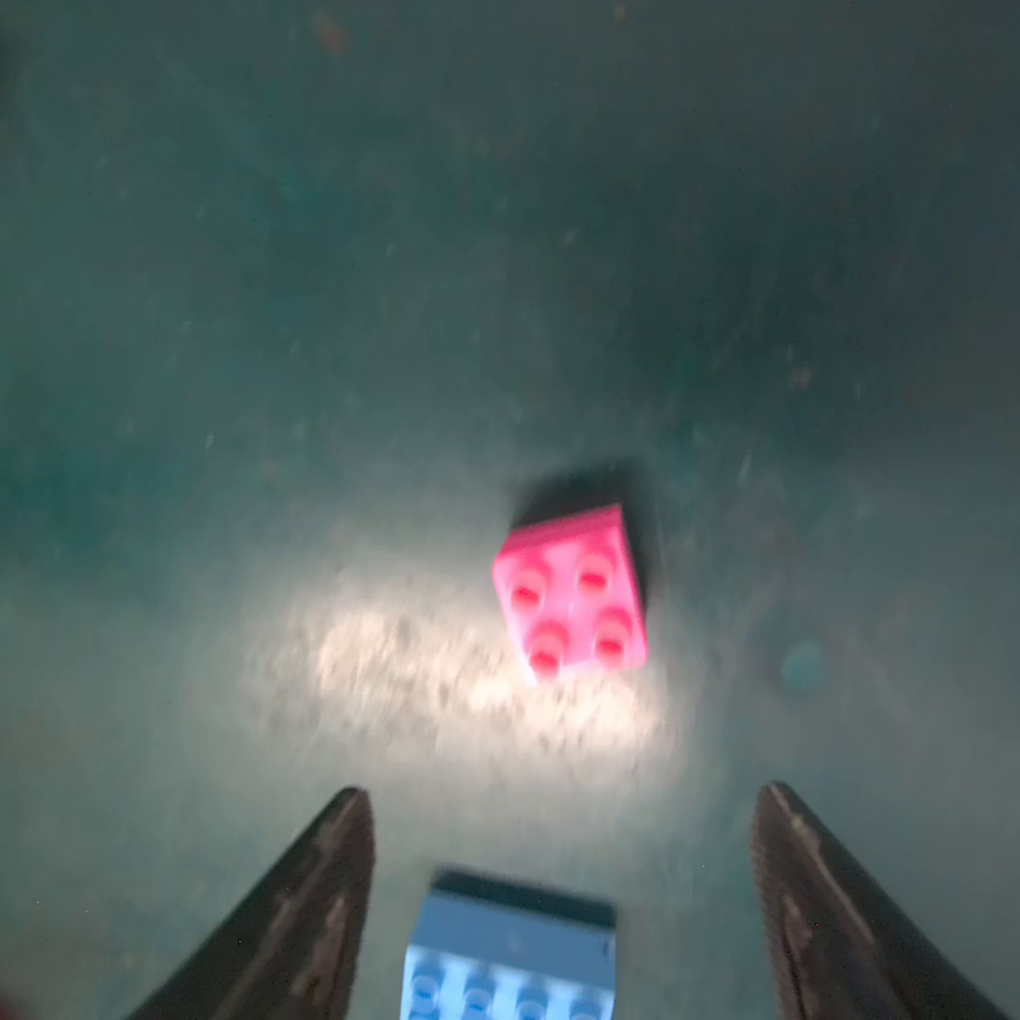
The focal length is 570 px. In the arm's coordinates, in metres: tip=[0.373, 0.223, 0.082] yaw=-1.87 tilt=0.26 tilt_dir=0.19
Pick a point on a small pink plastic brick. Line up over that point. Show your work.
Small pink plastic brick: at (572, 592)
Going straight down, the gripper lands at: (568, 678)
Offset right in the image ~ 0.000 m
Offset up in the image ~ 0.022 m
Image right, in the arm's axes = (cos(yaw), sin(yaw)) = (cos(-1.87), sin(-1.87)) = (-0.295, -0.956)
Image up, in the arm's axes = (-sin(yaw), cos(yaw)) = (0.956, -0.295)
Move = offset right * image right + offset up * image up = 0.000 * (-0.295, -0.956) + 0.022 * (0.956, -0.295) = (0.021, -0.006) m
Goal = tip + move = (0.373, 0.223) + (0.021, -0.006) = (0.394, 0.217) m
Length of the move = sqrt(0.021**2 + (-0.006)**2) = 0.022 m
Already lined up (within 0.02 m)? 0.022 >= 0.02, so no
